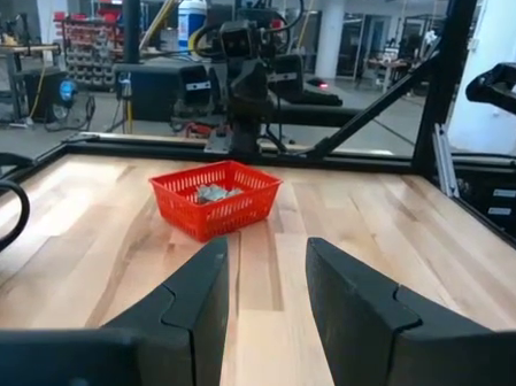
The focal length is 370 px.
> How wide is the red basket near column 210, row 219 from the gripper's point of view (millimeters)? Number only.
156
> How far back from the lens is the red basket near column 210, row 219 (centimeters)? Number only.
43.2
